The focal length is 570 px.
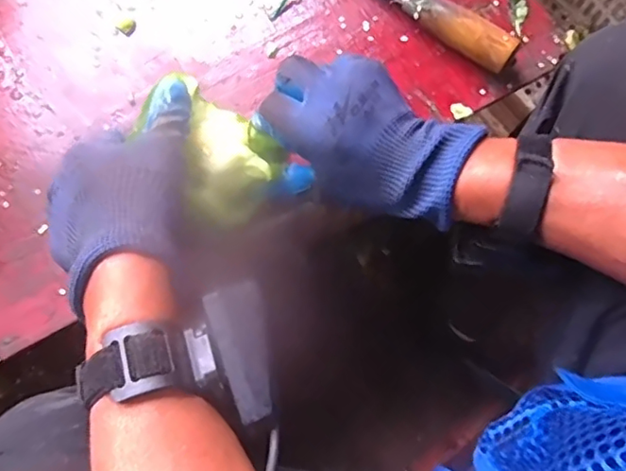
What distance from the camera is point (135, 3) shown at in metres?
0.491

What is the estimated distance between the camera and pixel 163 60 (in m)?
0.481

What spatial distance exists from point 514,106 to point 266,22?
0.809 feet

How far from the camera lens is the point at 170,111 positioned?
36.6cm

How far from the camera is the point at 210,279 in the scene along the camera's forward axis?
0.775 m

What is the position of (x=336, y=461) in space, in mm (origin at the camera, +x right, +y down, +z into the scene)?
(30, 286, 738)

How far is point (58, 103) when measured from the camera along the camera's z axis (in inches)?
18.65

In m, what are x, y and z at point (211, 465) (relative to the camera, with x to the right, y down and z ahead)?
(-0.046, 0.106, 0.266)

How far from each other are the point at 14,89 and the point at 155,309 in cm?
29.6

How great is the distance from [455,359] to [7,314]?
21.16 inches

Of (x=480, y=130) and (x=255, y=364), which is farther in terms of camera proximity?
(x=480, y=130)

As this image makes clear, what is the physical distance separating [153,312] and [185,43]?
282 mm

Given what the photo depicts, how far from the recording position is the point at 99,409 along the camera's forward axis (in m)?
0.275

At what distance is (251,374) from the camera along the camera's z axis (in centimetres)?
29.4

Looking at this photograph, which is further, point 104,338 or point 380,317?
point 380,317

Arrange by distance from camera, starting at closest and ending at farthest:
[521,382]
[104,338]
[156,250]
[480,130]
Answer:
[104,338] → [156,250] → [480,130] → [521,382]

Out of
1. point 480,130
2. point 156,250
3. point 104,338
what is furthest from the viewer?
point 480,130

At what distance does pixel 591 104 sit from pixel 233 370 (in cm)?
27.8

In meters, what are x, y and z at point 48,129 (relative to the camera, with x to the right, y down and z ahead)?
(-0.216, -0.087, 0.467)

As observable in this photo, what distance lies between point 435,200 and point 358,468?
491mm

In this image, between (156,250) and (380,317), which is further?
(380,317)

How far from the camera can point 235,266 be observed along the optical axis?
2.562ft

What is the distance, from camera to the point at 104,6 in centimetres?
49.1
